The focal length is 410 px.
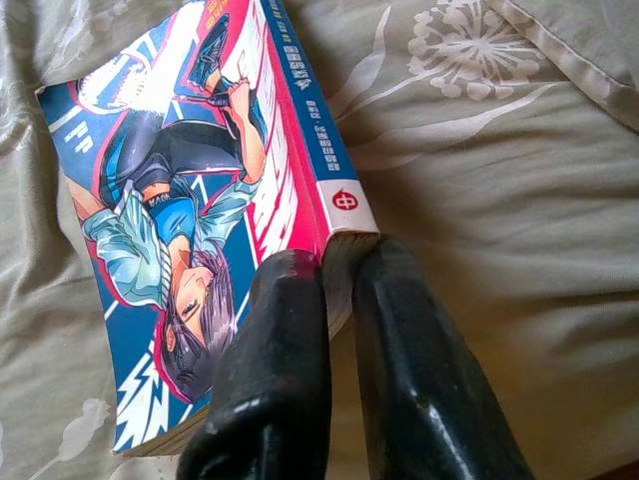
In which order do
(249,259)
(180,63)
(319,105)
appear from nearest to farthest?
(319,105)
(249,259)
(180,63)

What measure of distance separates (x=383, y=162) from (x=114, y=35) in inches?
7.07

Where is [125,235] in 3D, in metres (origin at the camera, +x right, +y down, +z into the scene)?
(-0.097, 0.000, 0.203)

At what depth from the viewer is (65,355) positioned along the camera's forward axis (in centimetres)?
19.3

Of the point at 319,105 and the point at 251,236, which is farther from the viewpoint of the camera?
the point at 251,236

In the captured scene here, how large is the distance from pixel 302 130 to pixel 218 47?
0.368 feet

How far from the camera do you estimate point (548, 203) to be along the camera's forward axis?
14.2 centimetres

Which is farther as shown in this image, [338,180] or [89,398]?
[89,398]

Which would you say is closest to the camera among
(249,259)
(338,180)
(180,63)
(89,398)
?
(338,180)

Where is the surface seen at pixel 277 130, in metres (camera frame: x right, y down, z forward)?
(-0.015, -0.039, 0.148)

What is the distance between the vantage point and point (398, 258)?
8.1cm

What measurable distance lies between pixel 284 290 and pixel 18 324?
200mm

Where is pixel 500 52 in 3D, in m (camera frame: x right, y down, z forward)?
(0.075, -0.074, 0.160)

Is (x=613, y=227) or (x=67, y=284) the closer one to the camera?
(x=613, y=227)

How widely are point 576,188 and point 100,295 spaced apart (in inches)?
8.30

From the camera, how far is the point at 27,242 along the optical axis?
211mm

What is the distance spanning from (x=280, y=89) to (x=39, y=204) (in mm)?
156

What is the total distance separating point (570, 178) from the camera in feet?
0.464

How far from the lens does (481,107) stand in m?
0.158

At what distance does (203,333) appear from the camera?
0.531 feet

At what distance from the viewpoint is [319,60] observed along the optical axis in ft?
0.602

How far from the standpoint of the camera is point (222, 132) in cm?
18.3

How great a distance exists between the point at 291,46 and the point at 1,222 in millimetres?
182
